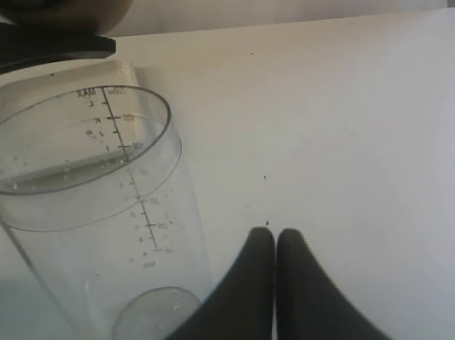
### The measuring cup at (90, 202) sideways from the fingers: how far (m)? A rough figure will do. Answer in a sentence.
The lateral offset of the measuring cup at (90, 202) from the gripper fingertips is 0.08 meters to the left.

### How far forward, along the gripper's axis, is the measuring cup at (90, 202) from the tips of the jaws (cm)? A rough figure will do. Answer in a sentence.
Measured along the approach axis, the fingertips are short of the measuring cup at (90, 202) by 8 centimeters.

